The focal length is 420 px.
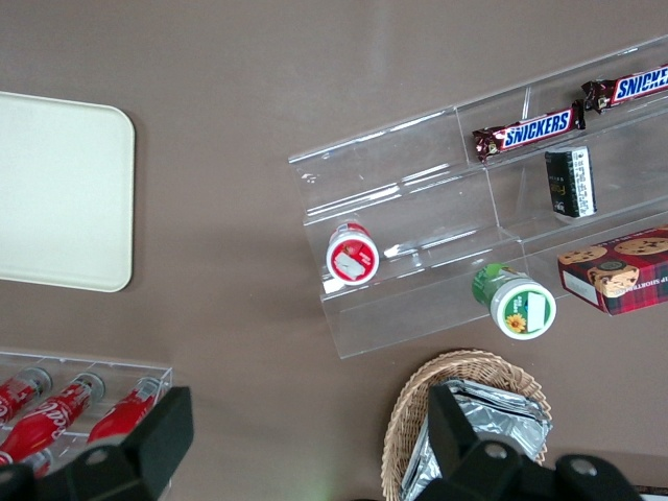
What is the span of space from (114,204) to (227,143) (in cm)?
18.0

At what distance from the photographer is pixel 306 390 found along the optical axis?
24.52 inches

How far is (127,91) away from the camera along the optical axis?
544mm

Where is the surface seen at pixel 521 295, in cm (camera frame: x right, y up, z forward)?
(15.1, -4.1, 34.7)

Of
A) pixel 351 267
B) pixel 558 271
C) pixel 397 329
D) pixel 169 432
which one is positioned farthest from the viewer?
pixel 397 329

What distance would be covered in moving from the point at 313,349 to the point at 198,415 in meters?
0.208

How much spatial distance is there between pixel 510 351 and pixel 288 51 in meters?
0.516

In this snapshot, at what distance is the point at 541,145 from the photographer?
1.684 feet

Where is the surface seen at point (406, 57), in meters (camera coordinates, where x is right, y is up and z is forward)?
(0.084, 0.241, 0.527)

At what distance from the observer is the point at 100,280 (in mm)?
595

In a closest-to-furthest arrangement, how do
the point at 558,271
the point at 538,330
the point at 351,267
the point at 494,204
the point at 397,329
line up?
the point at 538,330
the point at 351,267
the point at 558,271
the point at 397,329
the point at 494,204

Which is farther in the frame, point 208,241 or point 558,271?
point 208,241

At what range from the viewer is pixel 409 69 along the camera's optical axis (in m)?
0.530

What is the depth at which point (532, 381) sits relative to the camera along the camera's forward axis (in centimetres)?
57.7

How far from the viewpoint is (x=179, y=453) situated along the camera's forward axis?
13.1 centimetres

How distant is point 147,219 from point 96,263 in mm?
101

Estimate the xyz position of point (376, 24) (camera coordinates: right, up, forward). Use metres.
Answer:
(0.045, 0.279, 0.519)

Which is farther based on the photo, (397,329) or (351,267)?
(397,329)

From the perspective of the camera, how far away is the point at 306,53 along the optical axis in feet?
1.731

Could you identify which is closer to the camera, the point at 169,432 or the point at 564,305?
the point at 169,432

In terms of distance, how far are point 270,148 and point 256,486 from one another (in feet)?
1.711

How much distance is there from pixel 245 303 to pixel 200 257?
0.298ft

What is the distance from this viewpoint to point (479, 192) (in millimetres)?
564
